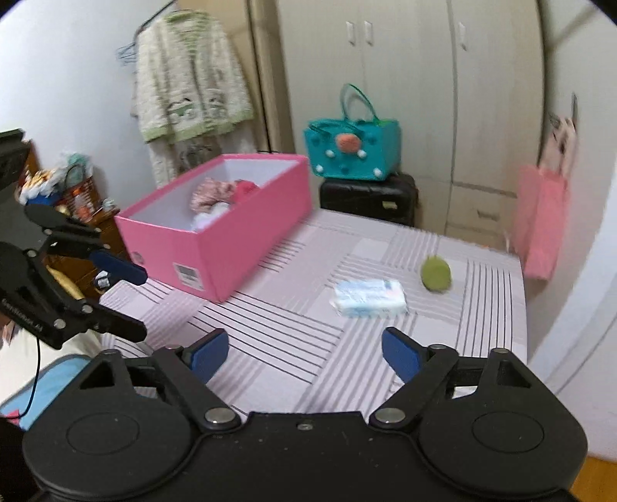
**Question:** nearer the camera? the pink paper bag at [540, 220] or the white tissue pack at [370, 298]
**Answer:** The white tissue pack sits closer.

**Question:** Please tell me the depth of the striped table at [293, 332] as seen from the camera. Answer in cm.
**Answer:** I'd say 31.3 cm.

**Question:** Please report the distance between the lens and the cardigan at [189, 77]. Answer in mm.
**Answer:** Close to 977 mm.

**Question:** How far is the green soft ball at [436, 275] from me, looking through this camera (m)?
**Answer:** 0.332 m from the camera.

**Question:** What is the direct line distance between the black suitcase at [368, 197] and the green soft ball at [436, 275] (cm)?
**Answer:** Around 69.0 cm, point to point.

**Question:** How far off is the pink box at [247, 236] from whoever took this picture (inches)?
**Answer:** Approximately 15.1 in.

